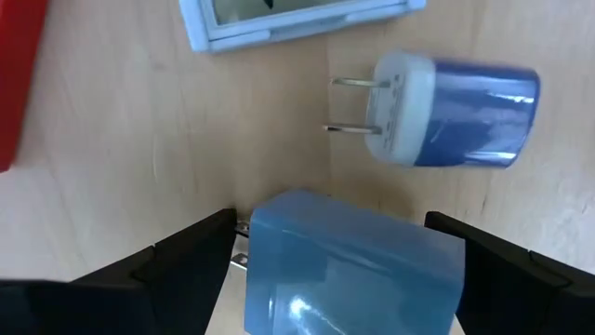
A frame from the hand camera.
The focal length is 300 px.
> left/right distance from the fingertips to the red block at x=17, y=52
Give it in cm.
Just about 8.2 centimeters left.
